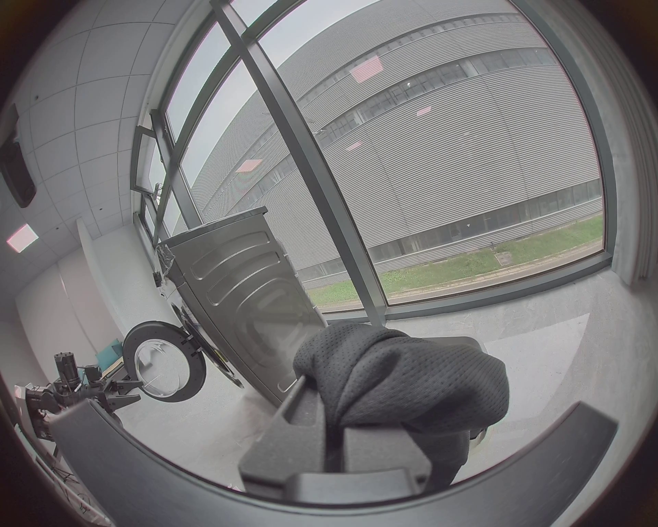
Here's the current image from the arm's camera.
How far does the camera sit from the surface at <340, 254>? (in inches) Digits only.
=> 33.8
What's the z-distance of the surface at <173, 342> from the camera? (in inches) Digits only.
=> 24.7
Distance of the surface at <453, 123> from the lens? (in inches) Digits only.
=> 19.9
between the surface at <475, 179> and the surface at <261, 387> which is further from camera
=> surface at <475, 179>
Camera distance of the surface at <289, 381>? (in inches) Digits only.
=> 21.5
